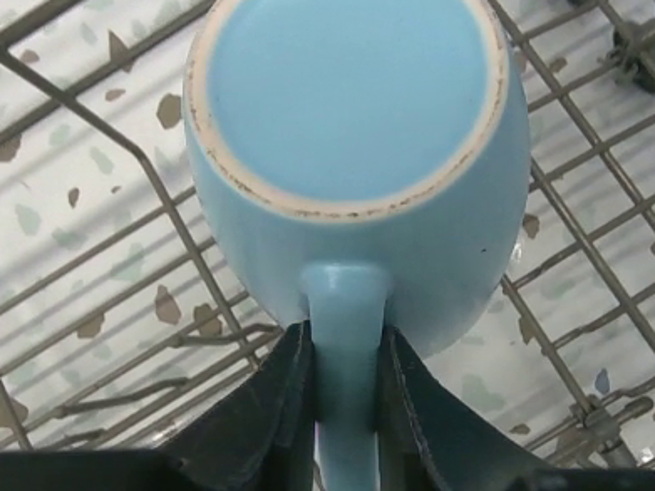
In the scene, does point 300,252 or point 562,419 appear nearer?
point 300,252

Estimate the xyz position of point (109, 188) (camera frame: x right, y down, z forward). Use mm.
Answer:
(-112, -29, 346)

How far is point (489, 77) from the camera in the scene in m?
0.115

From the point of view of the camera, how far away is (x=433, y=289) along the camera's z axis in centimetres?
13.2

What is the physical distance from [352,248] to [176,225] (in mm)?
207

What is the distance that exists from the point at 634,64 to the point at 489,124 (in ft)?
0.692

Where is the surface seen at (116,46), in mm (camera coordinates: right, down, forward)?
(-113, -107, 360)

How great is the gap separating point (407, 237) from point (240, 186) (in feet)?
0.100

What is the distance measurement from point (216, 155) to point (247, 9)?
3.0 centimetres

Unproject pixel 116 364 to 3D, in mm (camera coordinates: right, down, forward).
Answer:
(-105, 59, 329)

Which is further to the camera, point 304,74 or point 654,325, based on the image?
point 654,325

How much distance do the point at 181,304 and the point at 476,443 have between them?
0.265m

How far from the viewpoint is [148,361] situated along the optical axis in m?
0.327

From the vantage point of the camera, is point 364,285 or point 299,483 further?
point 364,285

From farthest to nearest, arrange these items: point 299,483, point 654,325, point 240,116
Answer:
1. point 654,325
2. point 240,116
3. point 299,483

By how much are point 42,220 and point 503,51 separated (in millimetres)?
294

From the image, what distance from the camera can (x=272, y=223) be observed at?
11.6 centimetres

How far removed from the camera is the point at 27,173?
1.164ft

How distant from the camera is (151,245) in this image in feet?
1.105

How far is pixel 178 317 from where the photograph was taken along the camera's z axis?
0.328 m

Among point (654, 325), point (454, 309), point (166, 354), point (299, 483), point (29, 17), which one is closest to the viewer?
point (299, 483)

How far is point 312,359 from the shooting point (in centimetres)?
12.6

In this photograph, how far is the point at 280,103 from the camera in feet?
0.387
